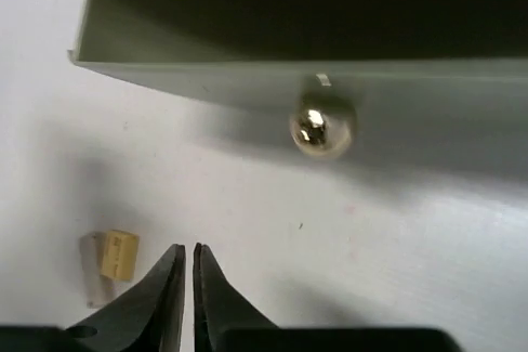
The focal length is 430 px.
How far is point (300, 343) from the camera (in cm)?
3.3
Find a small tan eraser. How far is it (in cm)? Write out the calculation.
Pixel: (119, 255)
Endpoints: (116, 278), (123, 232)
Size in the image = sqrt((123 - 116)^2 + (278 - 232)^2) = 47 px
Real size ≈ 3.2 cm
Depth = focal length * real size / size in the image = 430 * 3.2 / 47 = 29.3 cm
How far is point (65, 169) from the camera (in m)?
0.363
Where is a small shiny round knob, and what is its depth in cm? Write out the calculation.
Pixel: (324, 121)
Endpoints: (290, 128), (355, 128)
Size in the image = 355 - 290 = 65 px
Real size ≈ 2.2 cm
Depth = focal length * real size / size in the image = 430 * 2.2 / 65 = 14.6 cm
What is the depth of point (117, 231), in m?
0.299
